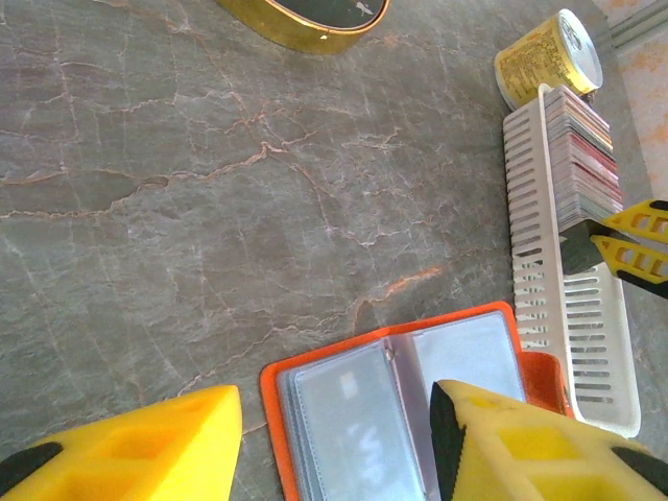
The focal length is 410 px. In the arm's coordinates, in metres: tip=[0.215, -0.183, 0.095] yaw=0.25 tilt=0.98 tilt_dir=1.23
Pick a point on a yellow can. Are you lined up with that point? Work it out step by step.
Yellow can: at (548, 53)
Going straight down, the gripper lands at: (195, 396)
Gap right in the picture ~ 0.257 m
Gap up in the picture ~ 0.268 m
Picture right, in the arm's axes = (cos(yaw), sin(yaw)) = (cos(0.25), sin(0.25)) = (0.969, 0.247)
Picture up, in the arm's axes = (-sin(yaw), cos(yaw)) = (-0.247, 0.969)
Move = gap right * picture right + gap up * picture up = 0.257 * (0.969, 0.247) + 0.268 * (-0.247, 0.969) = (0.183, 0.323) m
New position = tip + move = (0.215, -0.183) + (0.183, 0.323) = (0.398, 0.140) m
Distance to move = sqrt(0.183**2 + 0.323**2) = 0.371 m
Lined up (within 0.02 m)? 0.371 >= 0.02, so no
